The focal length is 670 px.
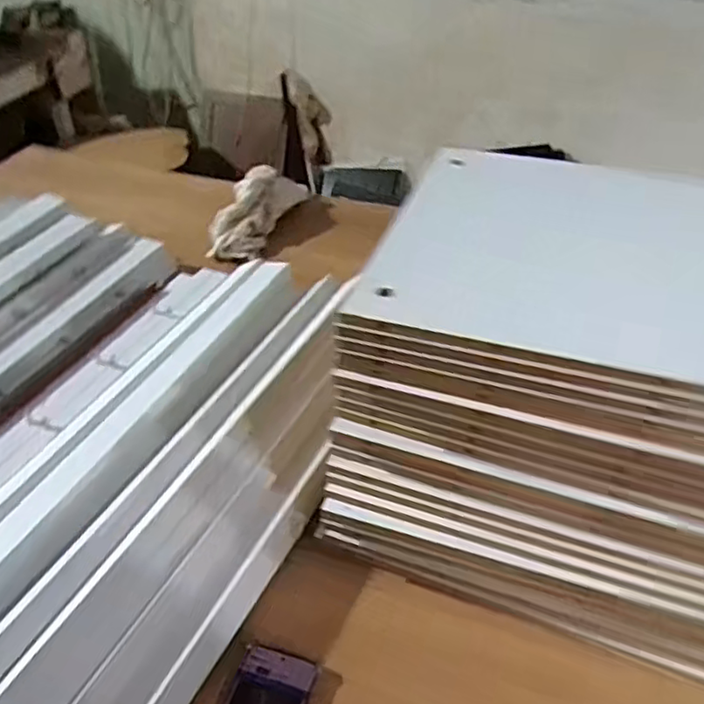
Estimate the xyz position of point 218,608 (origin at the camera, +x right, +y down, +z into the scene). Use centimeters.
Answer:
(-12.8, 24.7, 64.5)

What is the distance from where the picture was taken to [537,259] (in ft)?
3.095

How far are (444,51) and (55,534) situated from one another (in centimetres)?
233.6

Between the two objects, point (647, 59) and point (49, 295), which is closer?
point (49, 295)

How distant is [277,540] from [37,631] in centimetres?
24.1

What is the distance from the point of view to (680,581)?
62.5cm

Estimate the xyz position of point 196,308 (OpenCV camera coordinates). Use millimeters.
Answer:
(-236, -66, 1017)

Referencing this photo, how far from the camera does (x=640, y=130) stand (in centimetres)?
250.9

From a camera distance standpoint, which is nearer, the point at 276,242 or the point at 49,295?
the point at 49,295

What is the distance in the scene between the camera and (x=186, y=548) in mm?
671

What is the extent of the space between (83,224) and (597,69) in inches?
78.47

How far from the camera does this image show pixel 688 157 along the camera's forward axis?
8.248 feet

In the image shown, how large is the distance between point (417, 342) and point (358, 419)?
0.105 metres

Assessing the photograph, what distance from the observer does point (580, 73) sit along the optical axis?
242.7 cm

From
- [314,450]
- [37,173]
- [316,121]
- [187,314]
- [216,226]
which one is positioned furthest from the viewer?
[316,121]

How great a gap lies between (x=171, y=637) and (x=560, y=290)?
695mm

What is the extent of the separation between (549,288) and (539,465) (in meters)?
0.401

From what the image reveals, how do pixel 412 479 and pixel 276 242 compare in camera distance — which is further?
pixel 276 242

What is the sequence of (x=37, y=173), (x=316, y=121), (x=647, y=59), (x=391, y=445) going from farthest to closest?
(x=316, y=121)
(x=647, y=59)
(x=37, y=173)
(x=391, y=445)

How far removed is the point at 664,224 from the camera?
96.1cm

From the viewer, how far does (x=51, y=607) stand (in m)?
0.606

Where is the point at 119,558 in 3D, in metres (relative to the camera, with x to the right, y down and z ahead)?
(-0.224, 0.199, 0.645)

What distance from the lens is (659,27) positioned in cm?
227.6
